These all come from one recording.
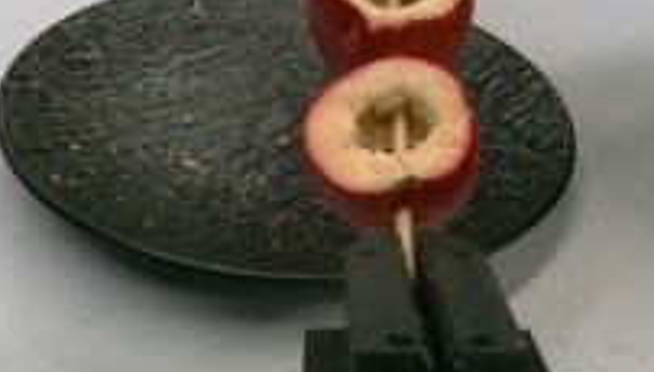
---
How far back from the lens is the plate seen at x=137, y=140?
252 mm
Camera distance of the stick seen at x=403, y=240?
112 mm
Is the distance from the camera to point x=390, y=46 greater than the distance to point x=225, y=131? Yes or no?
No
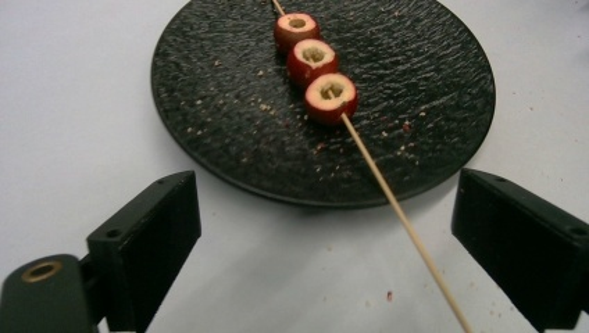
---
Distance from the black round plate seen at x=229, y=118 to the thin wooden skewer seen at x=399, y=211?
104 mm
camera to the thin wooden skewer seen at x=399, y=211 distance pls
141 mm
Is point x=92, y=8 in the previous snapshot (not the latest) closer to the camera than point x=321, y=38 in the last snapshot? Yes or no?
No
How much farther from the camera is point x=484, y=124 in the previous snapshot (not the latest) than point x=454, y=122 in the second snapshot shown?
109 mm
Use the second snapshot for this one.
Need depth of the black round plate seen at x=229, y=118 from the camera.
172 mm
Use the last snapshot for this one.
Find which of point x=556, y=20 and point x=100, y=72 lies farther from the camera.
Point x=556, y=20
